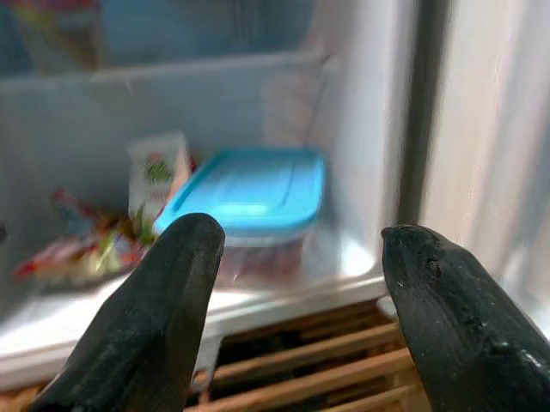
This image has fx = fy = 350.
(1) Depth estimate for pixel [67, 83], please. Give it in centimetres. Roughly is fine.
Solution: 30 cm
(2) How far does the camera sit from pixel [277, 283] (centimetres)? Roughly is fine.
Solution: 31 cm
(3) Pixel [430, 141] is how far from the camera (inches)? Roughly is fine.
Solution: 9 in
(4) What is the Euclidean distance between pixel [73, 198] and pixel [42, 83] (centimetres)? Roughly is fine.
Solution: 12 cm
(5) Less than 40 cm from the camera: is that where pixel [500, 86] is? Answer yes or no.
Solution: Yes
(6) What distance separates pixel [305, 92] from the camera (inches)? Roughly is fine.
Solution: 16 in
